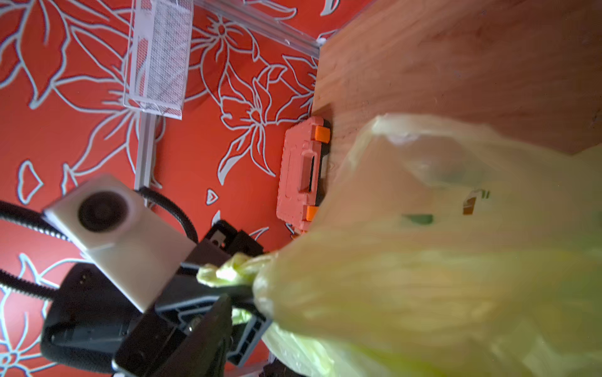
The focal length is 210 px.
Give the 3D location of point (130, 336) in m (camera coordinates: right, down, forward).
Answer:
(-0.095, 0.083, 0.122)

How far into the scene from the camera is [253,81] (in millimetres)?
635

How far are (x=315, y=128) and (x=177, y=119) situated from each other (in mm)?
366

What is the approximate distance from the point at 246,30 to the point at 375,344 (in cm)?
72.8

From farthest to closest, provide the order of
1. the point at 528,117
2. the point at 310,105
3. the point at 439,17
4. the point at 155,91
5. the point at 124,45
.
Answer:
the point at 310,105 > the point at 124,45 > the point at 155,91 > the point at 439,17 > the point at 528,117

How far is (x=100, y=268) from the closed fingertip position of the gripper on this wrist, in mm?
122

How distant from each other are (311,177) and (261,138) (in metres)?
0.22

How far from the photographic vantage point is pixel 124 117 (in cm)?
51.2

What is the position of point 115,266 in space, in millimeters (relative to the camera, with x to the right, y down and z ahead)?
(-111, 48, 131)

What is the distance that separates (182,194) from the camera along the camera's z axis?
0.58m

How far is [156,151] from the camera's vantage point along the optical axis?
0.55m

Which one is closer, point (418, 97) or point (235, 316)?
point (235, 316)

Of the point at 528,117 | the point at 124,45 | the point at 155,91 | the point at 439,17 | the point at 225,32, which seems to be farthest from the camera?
the point at 225,32

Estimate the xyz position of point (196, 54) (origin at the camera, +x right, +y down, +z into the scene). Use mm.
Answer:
(-263, -322, 565)

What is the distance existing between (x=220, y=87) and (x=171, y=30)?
0.19 m

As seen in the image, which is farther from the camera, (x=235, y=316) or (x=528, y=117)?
(x=528, y=117)

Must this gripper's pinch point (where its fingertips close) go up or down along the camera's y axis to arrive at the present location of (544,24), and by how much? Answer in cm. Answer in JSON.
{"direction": "up", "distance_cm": 20.6}

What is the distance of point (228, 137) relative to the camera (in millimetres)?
622

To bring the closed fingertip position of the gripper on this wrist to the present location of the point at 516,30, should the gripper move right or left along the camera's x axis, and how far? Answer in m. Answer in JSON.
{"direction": "right", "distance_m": 0.253}

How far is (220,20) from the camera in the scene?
1.897ft

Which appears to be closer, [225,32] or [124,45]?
[124,45]

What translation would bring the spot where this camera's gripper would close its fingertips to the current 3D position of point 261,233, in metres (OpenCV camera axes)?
(-0.112, 0.104, 0.604)

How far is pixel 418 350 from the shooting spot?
0.10m

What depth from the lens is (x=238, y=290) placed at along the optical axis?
0.343 ft

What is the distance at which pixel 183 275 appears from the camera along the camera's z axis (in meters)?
0.14

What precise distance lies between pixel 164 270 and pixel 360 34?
0.56 metres

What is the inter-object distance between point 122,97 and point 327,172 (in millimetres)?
527
